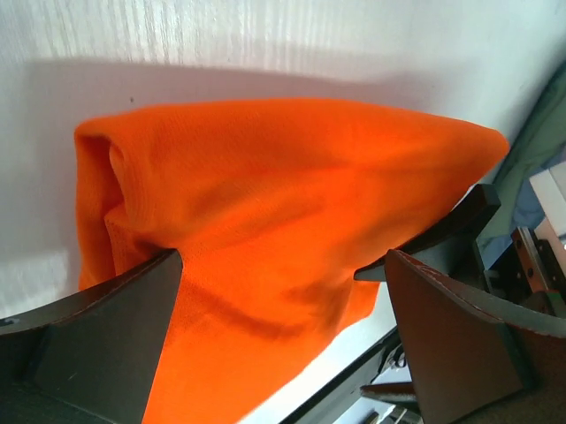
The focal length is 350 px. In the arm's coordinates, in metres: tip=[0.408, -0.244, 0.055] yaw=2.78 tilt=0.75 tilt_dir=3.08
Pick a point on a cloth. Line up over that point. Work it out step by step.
Cloth: pixel (278, 196)
Spot straight below the gripper: (244, 235)
Error right in the picture ≈ 0.017 m
Error up in the picture ≈ 0.016 m
Picture right, in the arm's axes = (cos(yaw), sin(yaw)) = (cos(2.78), sin(2.78)) = (-0.935, 0.354)
Picture up, in the arm's axes = (-sin(yaw), cos(yaw)) = (-0.354, -0.935)
Move = error right × picture right + error up × picture up = 0.017 × (-0.935, 0.354) + 0.016 × (-0.354, -0.935) = (-0.022, -0.009) m
New position = tip + move = (0.408, -0.244) + (-0.022, -0.009) = (0.386, -0.253) m
Distance to move = √((-0.022)² + (-0.009)²) = 0.024 m
Lined up before the move (within 0.02 m)? 0.024 ≥ 0.02, so no
